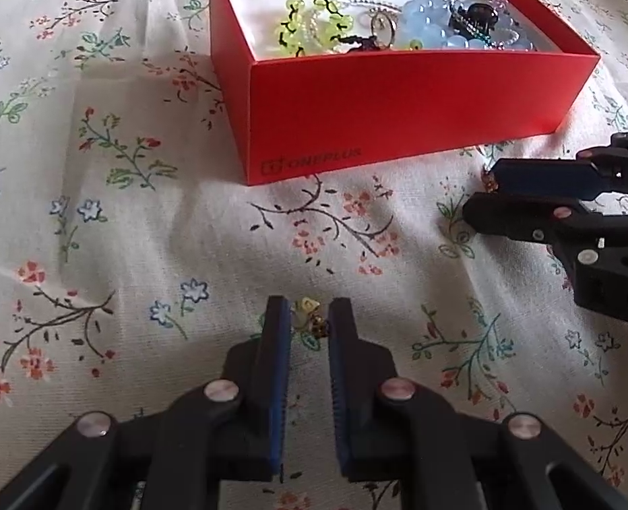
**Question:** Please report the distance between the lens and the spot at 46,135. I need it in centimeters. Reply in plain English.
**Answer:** I'd say 14.7 cm.

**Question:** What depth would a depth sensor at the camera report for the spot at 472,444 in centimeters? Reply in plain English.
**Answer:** It's roughly 7.1 cm from the lens.

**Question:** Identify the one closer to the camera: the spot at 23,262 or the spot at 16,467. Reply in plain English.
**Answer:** The spot at 16,467 is the nearer one.

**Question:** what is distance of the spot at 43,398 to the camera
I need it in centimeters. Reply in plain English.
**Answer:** I'd estimate 10.4 cm.

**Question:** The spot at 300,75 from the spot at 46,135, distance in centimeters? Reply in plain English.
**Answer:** I get 11.6 cm.

